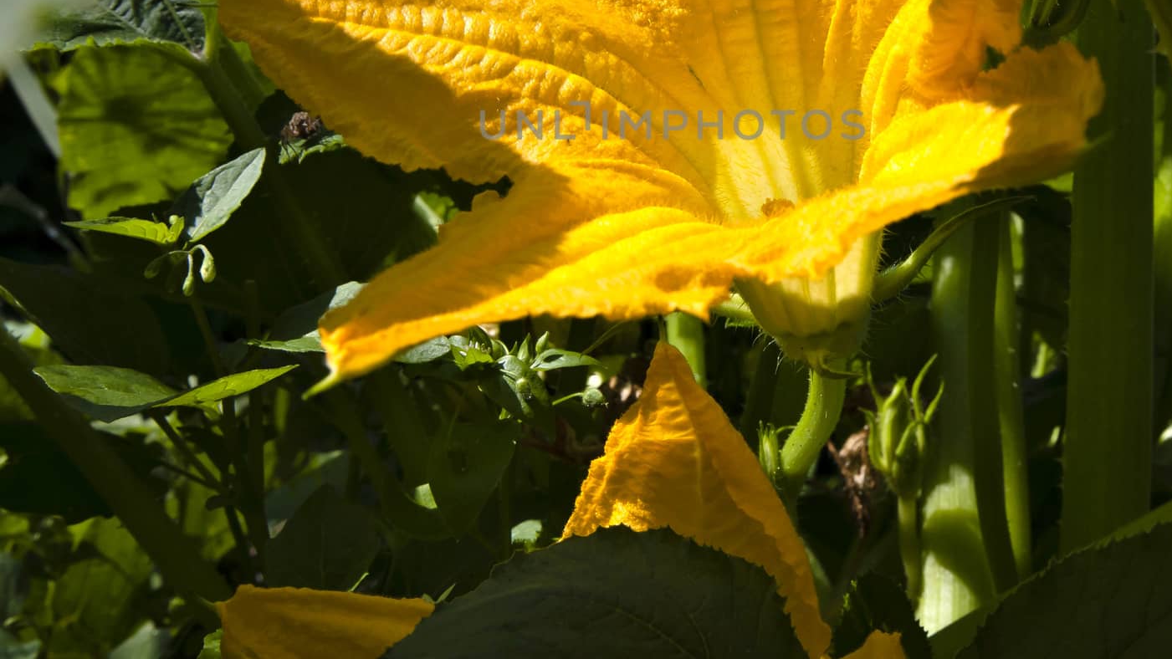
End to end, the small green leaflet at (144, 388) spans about 0.046 m.
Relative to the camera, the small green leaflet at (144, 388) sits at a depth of 0.388 m.
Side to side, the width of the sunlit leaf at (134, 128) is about 0.043 m.
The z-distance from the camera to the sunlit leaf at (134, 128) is 0.515 m.
